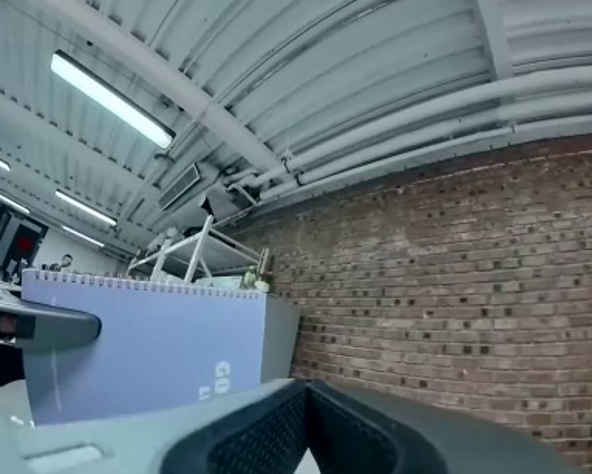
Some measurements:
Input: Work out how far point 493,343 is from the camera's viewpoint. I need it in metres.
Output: 0.774 m
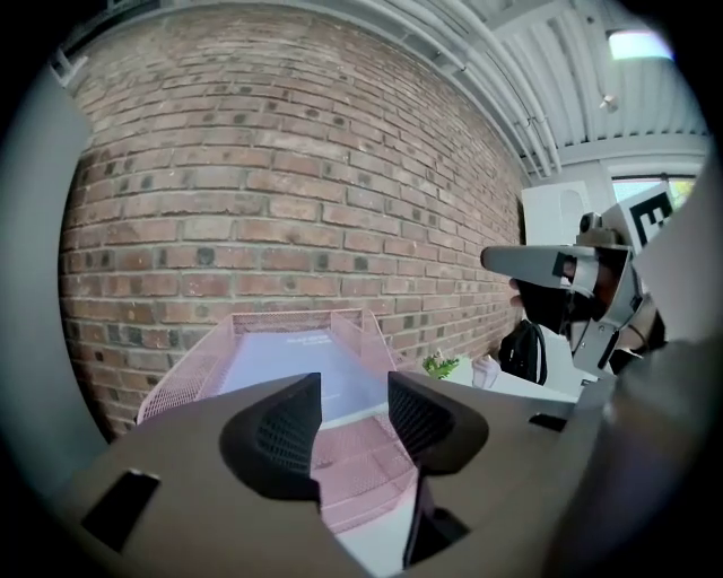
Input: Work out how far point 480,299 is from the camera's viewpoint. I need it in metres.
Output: 0.772 m
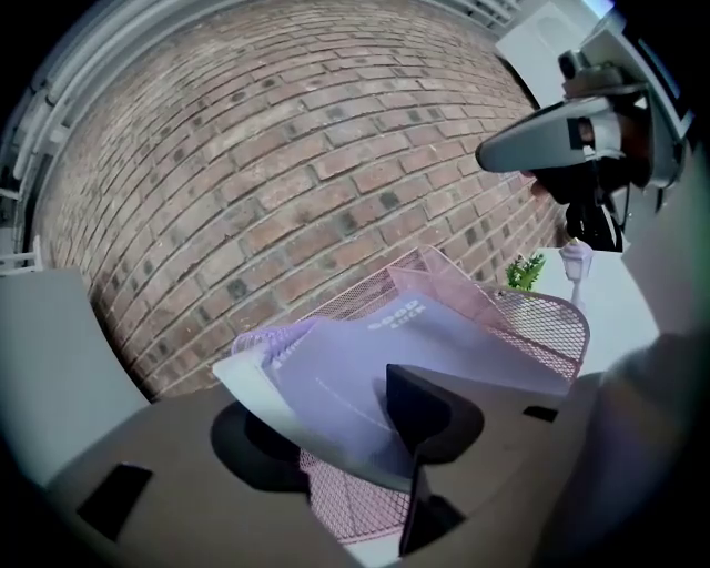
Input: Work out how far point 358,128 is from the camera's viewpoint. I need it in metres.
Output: 0.289 m
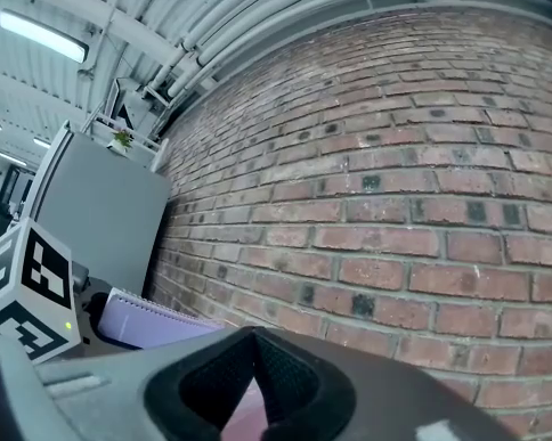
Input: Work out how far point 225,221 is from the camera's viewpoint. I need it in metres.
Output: 0.530 m
